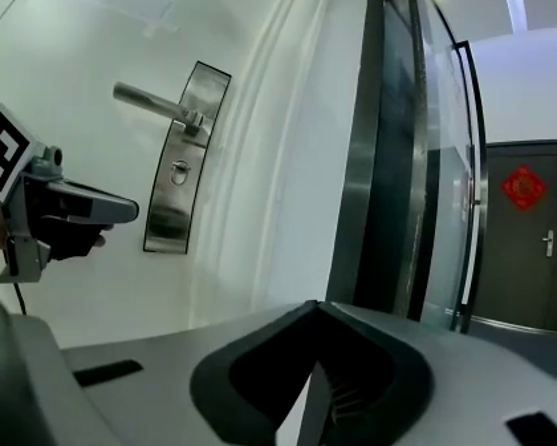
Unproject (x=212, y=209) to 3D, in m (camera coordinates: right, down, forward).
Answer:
(-0.105, -0.021, 0.319)

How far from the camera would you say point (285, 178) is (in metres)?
0.360

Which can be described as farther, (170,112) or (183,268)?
(183,268)

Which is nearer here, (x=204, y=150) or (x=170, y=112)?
(x=170, y=112)

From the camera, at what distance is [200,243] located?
327mm

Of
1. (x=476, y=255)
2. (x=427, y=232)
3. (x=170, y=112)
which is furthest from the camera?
(x=476, y=255)

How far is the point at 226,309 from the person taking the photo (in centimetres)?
33.6

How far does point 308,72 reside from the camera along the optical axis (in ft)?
1.134

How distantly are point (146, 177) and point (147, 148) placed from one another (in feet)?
0.148

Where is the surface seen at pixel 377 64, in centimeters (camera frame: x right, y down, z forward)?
(25.4, -43.6, 40.6)

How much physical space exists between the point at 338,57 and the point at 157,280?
632 millimetres

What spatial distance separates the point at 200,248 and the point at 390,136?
0.491 meters

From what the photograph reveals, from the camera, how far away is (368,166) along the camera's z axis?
406mm

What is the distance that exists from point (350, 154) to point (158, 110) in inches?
15.59

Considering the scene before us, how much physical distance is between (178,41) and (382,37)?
0.553 m

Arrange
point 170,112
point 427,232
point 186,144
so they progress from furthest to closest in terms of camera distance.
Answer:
point 427,232, point 186,144, point 170,112

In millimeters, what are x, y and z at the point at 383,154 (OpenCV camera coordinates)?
(246, -162, 412)

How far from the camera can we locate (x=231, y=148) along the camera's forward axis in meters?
0.319

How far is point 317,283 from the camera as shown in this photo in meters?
0.429

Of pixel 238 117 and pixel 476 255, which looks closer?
pixel 238 117

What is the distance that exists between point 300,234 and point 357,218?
132 mm

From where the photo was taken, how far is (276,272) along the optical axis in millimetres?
370

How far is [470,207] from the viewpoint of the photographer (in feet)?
2.360
